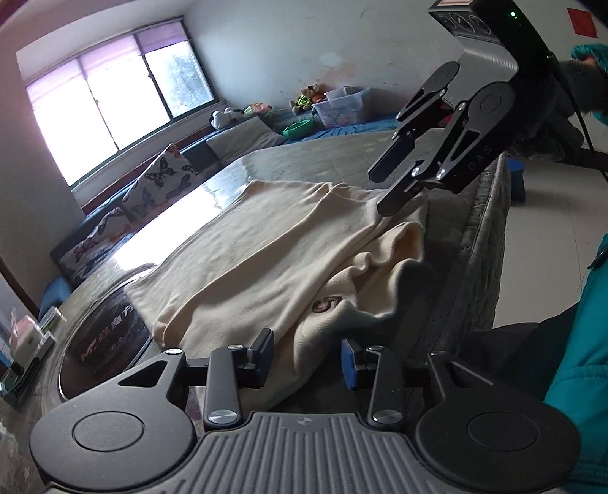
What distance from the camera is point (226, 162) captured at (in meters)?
2.160

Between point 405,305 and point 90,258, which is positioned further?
point 90,258

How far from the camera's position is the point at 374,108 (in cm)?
193.3

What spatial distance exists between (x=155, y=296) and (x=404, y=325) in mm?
285

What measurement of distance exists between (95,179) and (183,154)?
99.3cm

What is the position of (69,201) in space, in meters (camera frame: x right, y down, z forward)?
(-1.732, -0.483, 1.494)

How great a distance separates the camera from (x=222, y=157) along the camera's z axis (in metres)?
2.161

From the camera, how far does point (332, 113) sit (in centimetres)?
196.0

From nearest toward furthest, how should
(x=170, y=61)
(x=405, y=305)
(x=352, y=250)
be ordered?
1. (x=405, y=305)
2. (x=352, y=250)
3. (x=170, y=61)

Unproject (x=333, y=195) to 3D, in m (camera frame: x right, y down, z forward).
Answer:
(0.030, -0.076, 0.290)

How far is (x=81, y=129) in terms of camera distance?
1.860 m

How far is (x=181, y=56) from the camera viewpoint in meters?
2.382

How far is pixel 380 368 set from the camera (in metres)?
0.090

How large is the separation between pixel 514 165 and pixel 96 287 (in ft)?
5.831

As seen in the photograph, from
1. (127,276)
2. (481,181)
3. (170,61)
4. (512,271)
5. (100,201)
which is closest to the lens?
(481,181)

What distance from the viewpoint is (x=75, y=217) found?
1548 mm

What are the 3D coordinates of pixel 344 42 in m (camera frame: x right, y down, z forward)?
(0.302, -1.747, 1.673)

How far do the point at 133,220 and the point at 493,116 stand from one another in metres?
2.095

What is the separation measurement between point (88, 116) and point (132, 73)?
2.180ft

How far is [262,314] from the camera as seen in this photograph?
18.9cm

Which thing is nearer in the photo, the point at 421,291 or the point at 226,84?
the point at 421,291

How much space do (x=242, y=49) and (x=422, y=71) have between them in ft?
5.917

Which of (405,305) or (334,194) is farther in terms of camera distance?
(334,194)
